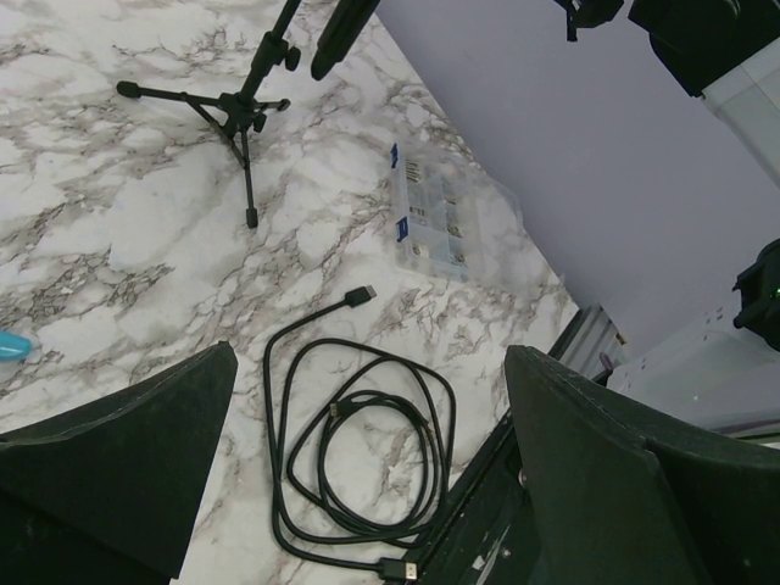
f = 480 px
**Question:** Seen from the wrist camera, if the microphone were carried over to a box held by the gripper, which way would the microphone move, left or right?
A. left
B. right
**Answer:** B. right

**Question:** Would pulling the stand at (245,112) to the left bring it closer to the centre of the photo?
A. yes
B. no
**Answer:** B. no

